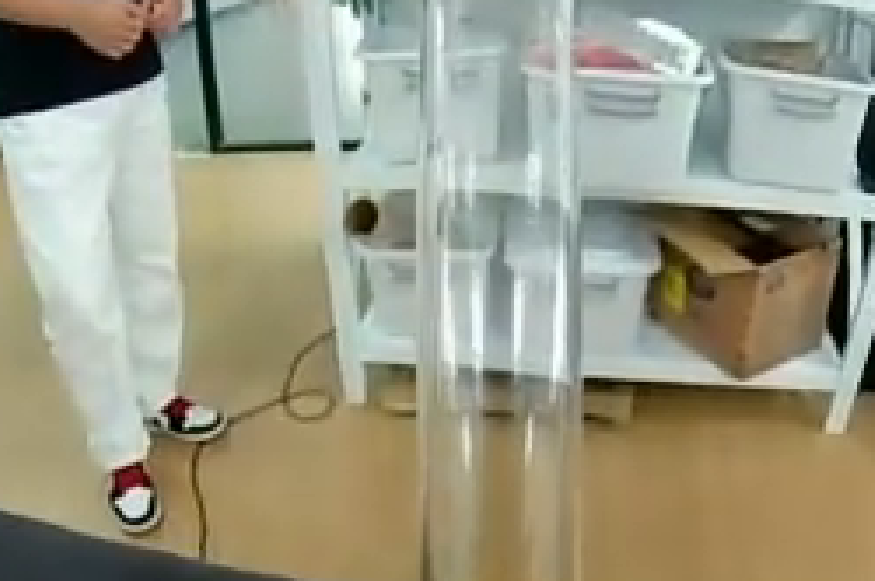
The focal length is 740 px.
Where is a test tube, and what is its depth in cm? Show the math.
Position in the image: (495, 344)
Edges: (421, 491), (575, 491)
Span in the image = 575 - 421 = 154 px
Physical span ≈ 2.0 cm
Distance from the camera = focal length · physical span / span in the image = 740 · 2.0 / 154 = 9.6 cm
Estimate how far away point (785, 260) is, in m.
1.41
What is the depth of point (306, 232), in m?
2.56
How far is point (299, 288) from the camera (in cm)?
222.8
